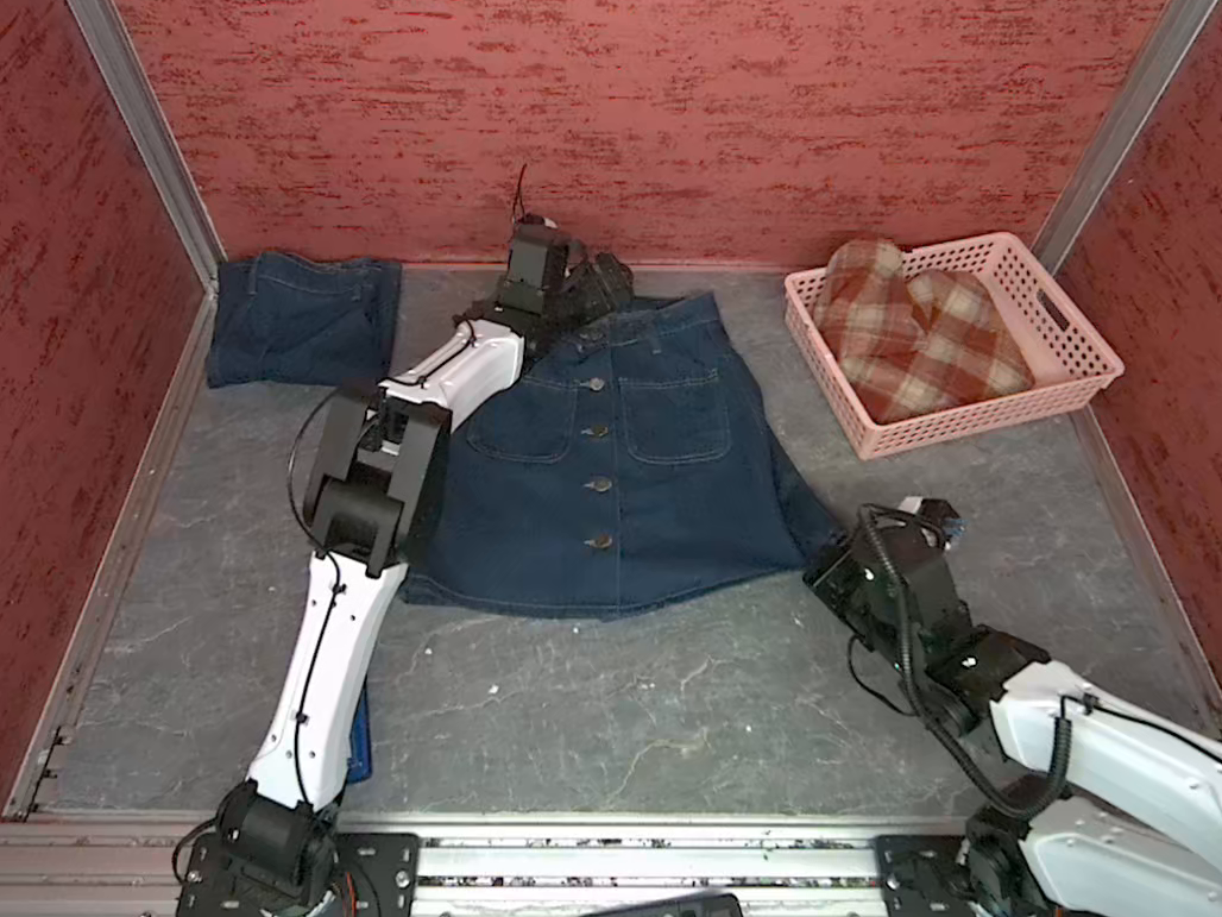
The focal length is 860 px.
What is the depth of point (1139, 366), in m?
1.058
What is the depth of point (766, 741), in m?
0.835
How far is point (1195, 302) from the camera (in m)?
0.967
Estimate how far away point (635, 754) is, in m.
0.825
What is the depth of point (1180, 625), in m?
0.971
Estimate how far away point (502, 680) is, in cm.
87.0
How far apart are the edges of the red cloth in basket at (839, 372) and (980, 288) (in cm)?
24.9
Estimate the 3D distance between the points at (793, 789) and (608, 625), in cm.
23.2
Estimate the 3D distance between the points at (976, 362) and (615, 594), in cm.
56.7
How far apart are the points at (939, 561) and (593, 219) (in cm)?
69.1
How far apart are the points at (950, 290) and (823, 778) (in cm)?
65.2
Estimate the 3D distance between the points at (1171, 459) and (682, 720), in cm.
65.5
